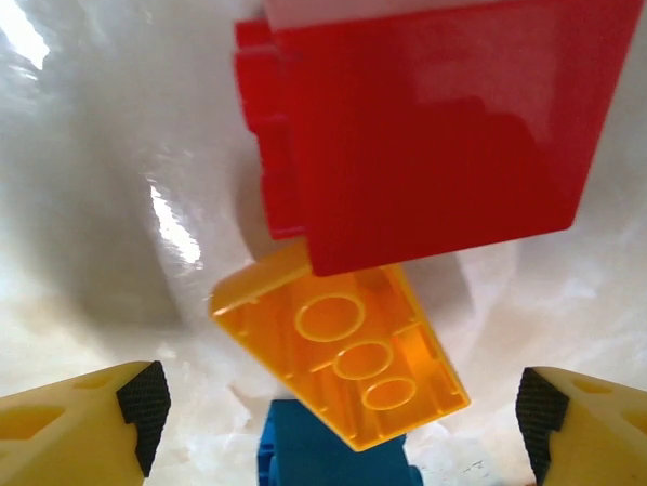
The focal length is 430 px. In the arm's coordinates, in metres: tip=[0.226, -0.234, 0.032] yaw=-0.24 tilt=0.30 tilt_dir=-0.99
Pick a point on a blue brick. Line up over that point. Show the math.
Blue brick: at (299, 452)
Where the gripper would land: (342, 385)
Error right in the picture ≈ -0.011 m
Error up in the picture ≈ -0.036 m
Picture right, in the arm's axes = (cos(yaw), sin(yaw)) = (cos(-0.24), sin(-0.24)) = (0.971, -0.238)
Picture up, in the arm's axes = (-sin(yaw), cos(yaw)) = (0.238, 0.971)
Move = error right × picture right + error up × picture up = -0.011 × (0.971, -0.238) + (-0.036) × (0.238, 0.971) = (-0.019, -0.032) m
New position = tip + move = (0.226, -0.234) + (-0.019, -0.032) = (0.207, -0.266) m
Distance to move = √((-0.019)² + (-0.032)²) = 0.037 m
Lined up before the move (within 0.02 m)? 0.037 ≥ 0.02, so no
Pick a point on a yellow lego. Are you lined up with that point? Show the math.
Yellow lego: at (347, 339)
Where the gripper would land: (342, 385)
Error right in the picture ≈ 0.001 m
Error up in the picture ≈ 0.017 m
Picture right, in the arm's axes = (cos(yaw), sin(yaw)) = (cos(-0.24), sin(-0.24)) = (0.971, -0.238)
Picture up, in the arm's axes = (-sin(yaw), cos(yaw)) = (0.238, 0.971)
Move = error right × picture right + error up × picture up = 0.001 × (0.971, -0.238) + 0.017 × (0.238, 0.971) = (0.005, 0.016) m
New position = tip + move = (0.226, -0.234) + (0.005, 0.016) = (0.231, -0.218) m
Distance to move = √(0.005² + 0.016²) = 0.017 m
Lined up (within 0.02 m)? 0.017 < 0.02, so yes
